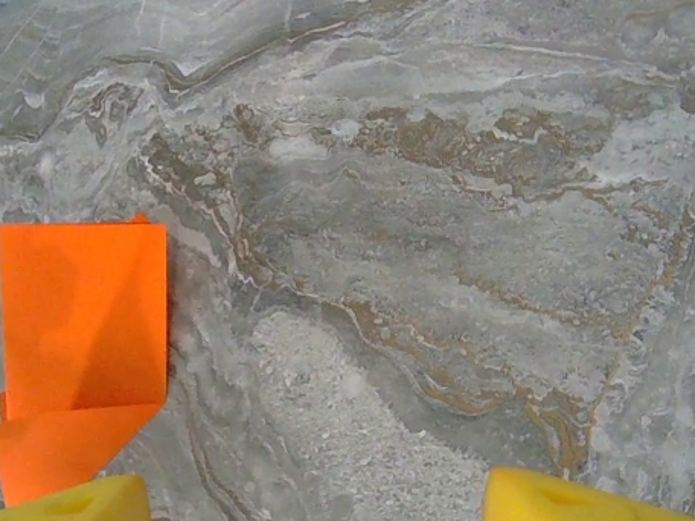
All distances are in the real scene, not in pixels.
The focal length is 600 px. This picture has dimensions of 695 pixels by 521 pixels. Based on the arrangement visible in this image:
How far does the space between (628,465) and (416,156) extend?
0.164m

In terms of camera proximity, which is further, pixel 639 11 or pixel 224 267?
pixel 224 267

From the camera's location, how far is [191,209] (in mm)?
355

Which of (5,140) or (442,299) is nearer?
(442,299)

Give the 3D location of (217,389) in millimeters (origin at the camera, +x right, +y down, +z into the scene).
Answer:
(-69, 69, 311)

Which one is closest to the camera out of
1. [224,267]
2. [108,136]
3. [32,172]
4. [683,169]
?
[683,169]

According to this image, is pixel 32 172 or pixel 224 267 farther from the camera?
pixel 32 172

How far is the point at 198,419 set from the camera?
0.311m

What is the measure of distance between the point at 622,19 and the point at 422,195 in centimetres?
11.7

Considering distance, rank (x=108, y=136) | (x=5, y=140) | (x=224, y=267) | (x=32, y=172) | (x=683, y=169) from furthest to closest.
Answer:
(x=5, y=140), (x=32, y=172), (x=108, y=136), (x=224, y=267), (x=683, y=169)

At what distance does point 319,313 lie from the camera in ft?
0.977

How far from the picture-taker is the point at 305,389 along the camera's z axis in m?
0.289

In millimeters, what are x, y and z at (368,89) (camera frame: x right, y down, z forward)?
(11, -92, 323)

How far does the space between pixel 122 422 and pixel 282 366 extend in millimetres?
103

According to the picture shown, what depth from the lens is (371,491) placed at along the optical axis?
26.2 cm

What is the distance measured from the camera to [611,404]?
0.232 meters

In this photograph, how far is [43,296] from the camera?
32.7cm

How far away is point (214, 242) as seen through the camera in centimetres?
34.0

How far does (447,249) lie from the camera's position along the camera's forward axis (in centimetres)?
27.9

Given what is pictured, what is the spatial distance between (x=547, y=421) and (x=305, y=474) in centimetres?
11.2

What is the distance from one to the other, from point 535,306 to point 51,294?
258mm

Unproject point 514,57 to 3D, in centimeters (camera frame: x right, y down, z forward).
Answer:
(7.9, -9.7, 29.2)

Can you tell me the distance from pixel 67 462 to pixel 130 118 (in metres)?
0.227
